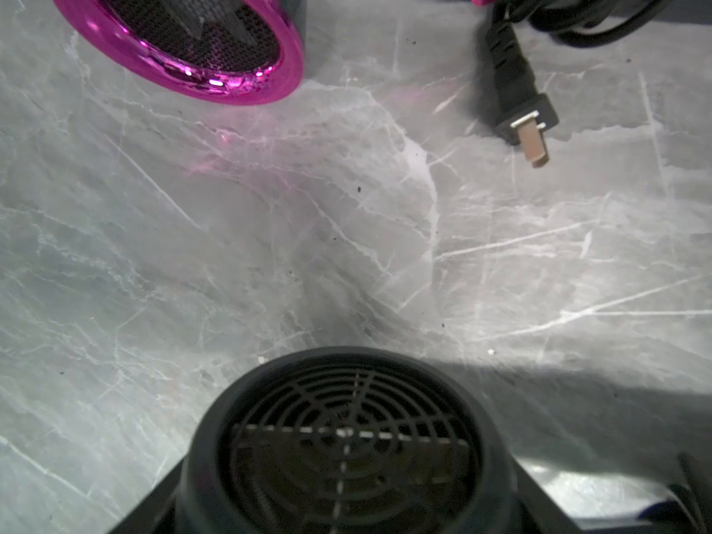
How far are the point at x=61, y=285 and the point at x=92, y=386 from each other? Give it in inches. Spell it out.
Answer:
Two inches.
the depth at the point at x=362, y=204? Give it in inches. Spell it out.
Answer:
Five inches.
how far is it the point at x=669, y=331 to the point at x=47, y=333
Give it in inches. Spell it out.
Answer:
Twelve inches.
Could you estimate how far the point at x=669, y=331 is from the camera? Give it in inches. Spell it out.
Answer:
Five inches.
What depth would a depth sensor at the camera report for the point at x=92, y=386? Give it in inches. Spell it out.
Answer:
Six inches.
The point at x=54, y=248 is how far from the camera? Give it in inches. Spell it out.
Answer:
Six inches.
What's the depth of the point at x=147, y=394 in this frame? Give it in inches. Spell it out.
Answer:
Six inches.
What's the depth of the point at x=47, y=333 in this frame? Give it in inches. Spell it out.
Answer:
Six inches.
